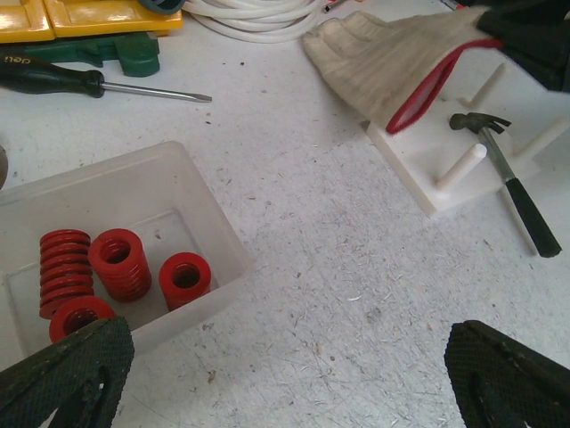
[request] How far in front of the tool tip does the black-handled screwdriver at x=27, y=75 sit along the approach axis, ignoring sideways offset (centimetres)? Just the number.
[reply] 24.3
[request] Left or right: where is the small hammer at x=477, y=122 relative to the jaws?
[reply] right
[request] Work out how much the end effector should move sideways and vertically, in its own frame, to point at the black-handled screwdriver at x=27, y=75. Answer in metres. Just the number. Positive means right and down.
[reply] (-0.229, -0.055)
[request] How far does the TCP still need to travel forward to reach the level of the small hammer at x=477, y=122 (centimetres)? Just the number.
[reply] 32.0
